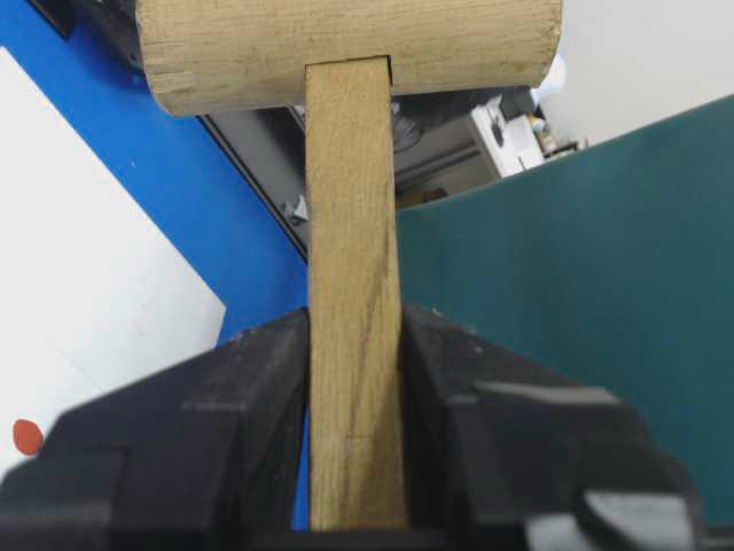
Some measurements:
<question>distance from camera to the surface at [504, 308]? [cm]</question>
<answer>58.1</answer>
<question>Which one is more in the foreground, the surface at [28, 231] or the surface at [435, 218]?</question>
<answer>surface at [28, 231]</answer>
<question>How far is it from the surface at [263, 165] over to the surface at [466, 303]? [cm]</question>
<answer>21.7</answer>
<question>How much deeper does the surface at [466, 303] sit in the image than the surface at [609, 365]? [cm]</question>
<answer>10.3</answer>
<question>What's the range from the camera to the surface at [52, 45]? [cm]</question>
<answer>46.3</answer>
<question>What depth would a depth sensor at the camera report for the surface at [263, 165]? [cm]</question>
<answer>65.9</answer>
